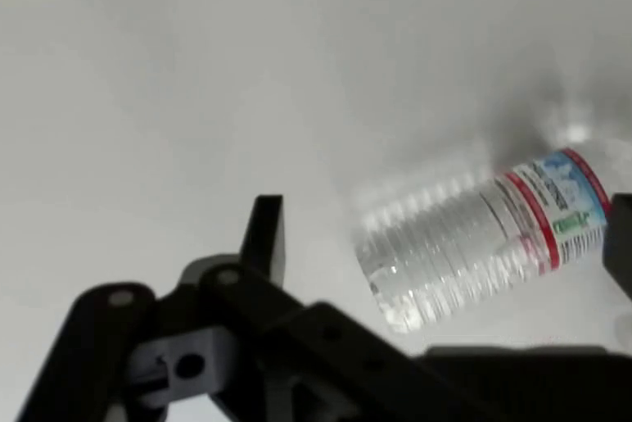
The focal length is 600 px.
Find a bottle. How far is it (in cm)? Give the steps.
Position in the image: (451, 246)
Opposite edges: (504, 172), (548, 270)
Size in the image = sqrt((548 - 504)^2 + (270 - 172)^2) = 107 px
True size: about 6.0 cm
Distance = focal length * true size / size in the image = 600 * 6.0 / 107 = 33.6 cm
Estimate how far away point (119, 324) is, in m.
0.10
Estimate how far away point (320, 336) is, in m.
0.09
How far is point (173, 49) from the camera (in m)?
0.35
